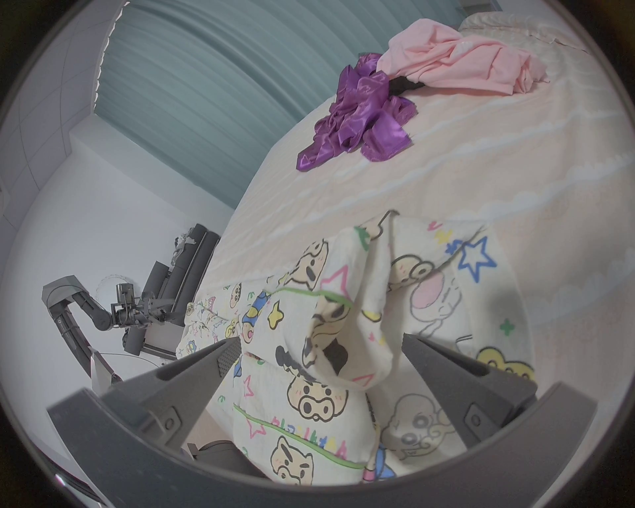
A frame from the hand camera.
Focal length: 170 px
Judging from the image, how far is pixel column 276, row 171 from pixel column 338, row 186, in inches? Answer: about 17.0 in
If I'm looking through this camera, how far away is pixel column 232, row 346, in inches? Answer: about 3.2 in
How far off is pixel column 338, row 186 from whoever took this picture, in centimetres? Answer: about 24.4 cm
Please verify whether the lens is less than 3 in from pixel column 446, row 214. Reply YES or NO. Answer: NO
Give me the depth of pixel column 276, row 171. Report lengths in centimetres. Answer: about 57.9 cm
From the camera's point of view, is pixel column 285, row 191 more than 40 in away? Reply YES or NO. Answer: NO
